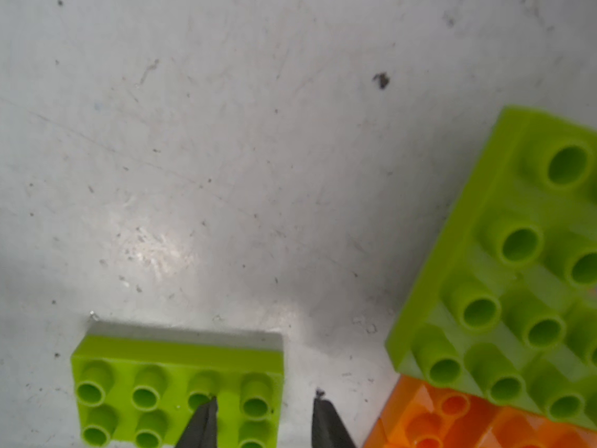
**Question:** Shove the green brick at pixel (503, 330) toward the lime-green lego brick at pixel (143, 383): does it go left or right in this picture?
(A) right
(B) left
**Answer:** (B) left

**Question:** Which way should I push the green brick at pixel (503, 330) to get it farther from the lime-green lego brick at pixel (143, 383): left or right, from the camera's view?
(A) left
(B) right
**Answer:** (B) right

